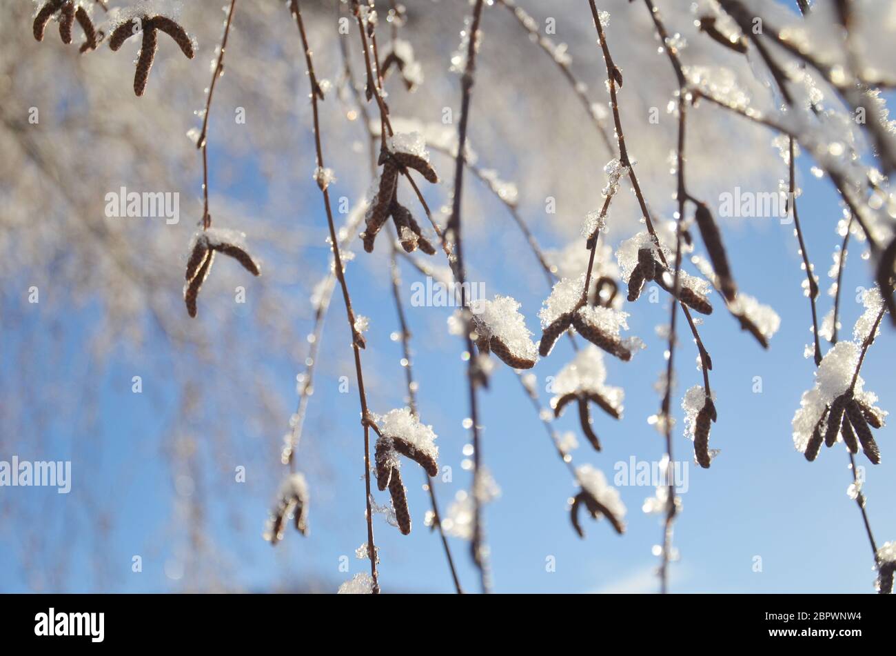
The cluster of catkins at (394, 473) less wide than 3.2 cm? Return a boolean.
True

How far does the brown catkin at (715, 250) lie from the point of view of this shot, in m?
Around 0.248 m.

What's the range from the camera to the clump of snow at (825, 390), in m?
Around 0.257 m.

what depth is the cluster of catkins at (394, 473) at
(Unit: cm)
Around 25.5 cm.

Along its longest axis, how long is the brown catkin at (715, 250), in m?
Around 0.028 m.

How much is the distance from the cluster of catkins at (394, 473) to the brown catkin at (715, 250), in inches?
Around 4.3 in.

